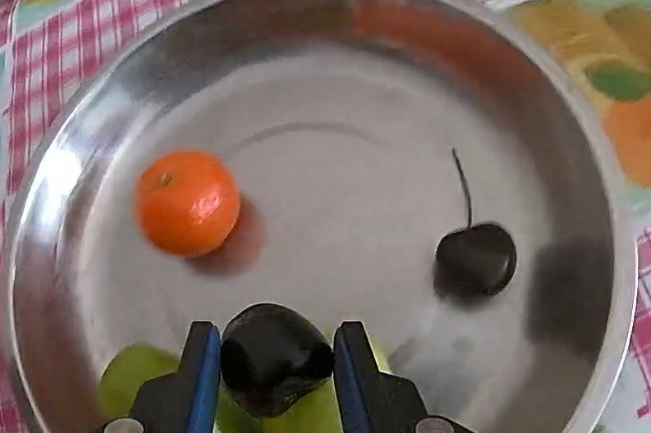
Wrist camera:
**Question:** relative to the tangerine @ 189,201, is the silver plate @ 335,93 down or up in the photo
**Answer:** up

**Question:** The silver plate @ 335,93 is the target. Which way does the tangerine have to move in the image to reach it, right or left?
**Answer:** right

**Question:** From what you can see, is the tangerine too wide to fit between fingers opened to 0.08 metres?
**Answer:** no

